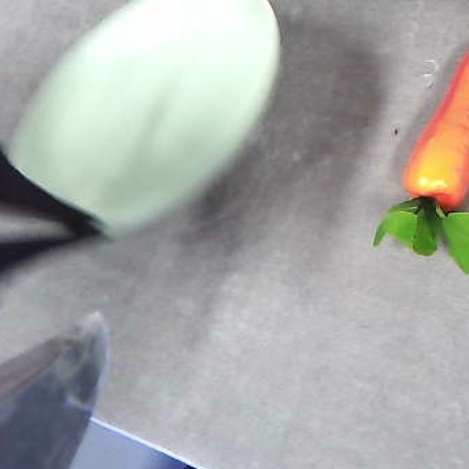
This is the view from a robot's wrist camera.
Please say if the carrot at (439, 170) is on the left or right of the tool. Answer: right
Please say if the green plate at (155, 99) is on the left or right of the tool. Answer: left
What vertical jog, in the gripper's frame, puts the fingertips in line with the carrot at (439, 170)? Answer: down by 3.9cm
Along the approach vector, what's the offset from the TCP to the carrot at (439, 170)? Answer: 25.1cm
